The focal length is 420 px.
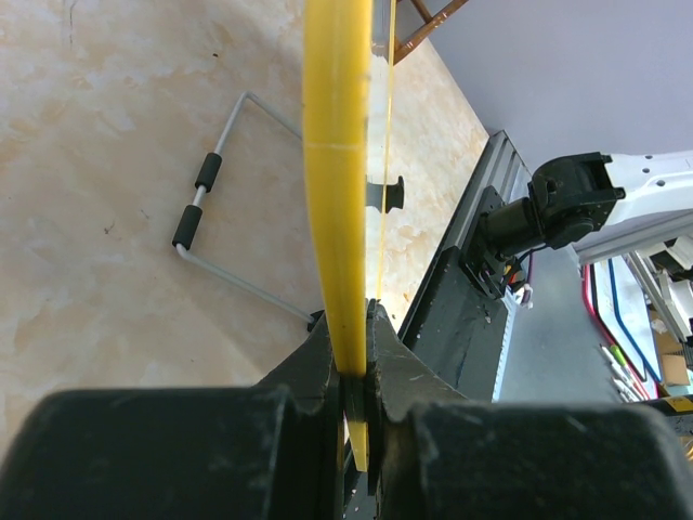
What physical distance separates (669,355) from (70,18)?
1.40m

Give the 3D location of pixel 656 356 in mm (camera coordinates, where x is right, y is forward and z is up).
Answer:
(698, 958, -220)

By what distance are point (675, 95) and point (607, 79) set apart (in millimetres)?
99

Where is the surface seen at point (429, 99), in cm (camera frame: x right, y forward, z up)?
(10.8, 58.8, 22.5)

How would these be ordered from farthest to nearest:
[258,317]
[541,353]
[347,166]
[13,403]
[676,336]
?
[676,336]
[541,353]
[258,317]
[13,403]
[347,166]

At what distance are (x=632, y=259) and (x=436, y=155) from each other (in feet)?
2.90

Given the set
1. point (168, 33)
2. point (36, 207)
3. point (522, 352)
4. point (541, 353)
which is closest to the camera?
point (36, 207)

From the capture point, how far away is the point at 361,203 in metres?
0.07

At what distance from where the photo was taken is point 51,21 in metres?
0.23

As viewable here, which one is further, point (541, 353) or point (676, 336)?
point (676, 336)

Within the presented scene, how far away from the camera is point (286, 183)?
0.32 meters

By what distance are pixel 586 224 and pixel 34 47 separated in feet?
1.53

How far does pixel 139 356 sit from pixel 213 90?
0.20 metres

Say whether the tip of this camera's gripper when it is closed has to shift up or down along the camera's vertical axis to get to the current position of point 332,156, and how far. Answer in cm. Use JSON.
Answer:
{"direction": "up", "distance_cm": 3.4}

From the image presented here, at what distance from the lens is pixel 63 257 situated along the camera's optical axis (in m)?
0.20

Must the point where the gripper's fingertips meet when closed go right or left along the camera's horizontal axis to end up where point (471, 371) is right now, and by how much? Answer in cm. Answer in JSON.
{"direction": "right", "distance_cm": 11.6}

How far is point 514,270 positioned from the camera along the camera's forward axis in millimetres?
536

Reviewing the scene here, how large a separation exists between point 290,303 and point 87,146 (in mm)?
149

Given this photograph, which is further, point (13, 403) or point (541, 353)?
point (541, 353)

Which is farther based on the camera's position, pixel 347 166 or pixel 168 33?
pixel 168 33

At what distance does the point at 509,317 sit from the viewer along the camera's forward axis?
1.687 feet

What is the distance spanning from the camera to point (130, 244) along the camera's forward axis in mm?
224

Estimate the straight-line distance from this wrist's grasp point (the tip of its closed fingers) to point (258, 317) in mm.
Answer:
132

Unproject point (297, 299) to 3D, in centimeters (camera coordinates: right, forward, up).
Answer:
(-3.8, 29.2, -2.7)

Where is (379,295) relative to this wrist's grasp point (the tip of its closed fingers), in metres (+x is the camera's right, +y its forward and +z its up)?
(0.022, 0.200, -0.009)

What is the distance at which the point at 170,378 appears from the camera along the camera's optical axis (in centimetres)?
21.5

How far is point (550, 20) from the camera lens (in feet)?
2.08
